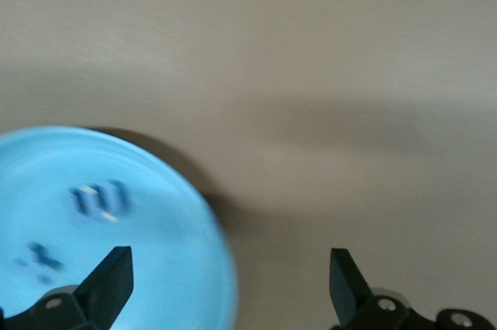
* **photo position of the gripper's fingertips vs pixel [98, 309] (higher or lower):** Higher
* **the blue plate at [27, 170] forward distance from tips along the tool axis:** 5.4 cm
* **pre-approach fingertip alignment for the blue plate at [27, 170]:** Left by 13.5 cm and up by 3.8 cm
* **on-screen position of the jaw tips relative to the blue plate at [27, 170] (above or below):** Below
